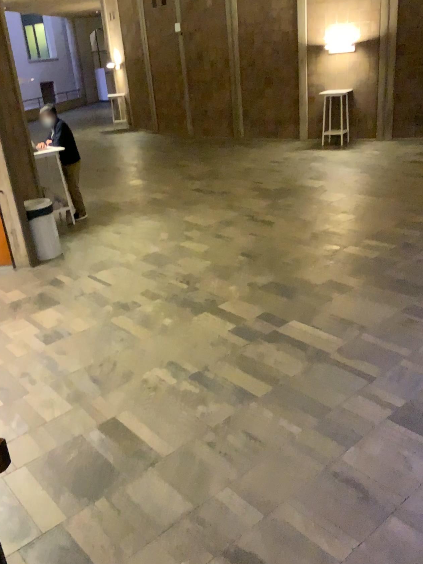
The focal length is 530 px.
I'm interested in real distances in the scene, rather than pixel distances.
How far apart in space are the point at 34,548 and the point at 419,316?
350 centimetres

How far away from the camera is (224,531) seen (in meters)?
2.77

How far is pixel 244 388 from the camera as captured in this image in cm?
391

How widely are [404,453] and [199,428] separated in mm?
1278

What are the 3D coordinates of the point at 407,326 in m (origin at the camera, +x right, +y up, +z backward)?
(1.65, -0.37, -4.52)

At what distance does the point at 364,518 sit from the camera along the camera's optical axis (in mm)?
2770

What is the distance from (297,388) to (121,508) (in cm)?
151

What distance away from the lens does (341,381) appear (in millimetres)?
3881

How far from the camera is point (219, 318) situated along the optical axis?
4.93m

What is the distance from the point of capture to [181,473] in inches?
125

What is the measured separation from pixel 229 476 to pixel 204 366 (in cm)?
122

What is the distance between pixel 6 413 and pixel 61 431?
1.73 feet

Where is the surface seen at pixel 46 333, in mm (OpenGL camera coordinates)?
(-1522, -477, -4893)

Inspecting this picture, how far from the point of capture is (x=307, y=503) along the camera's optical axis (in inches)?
114

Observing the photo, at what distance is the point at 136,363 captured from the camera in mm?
4343

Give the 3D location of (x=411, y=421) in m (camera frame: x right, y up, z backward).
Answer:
(1.28, -0.89, -3.41)

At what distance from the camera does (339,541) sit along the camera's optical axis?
2657mm
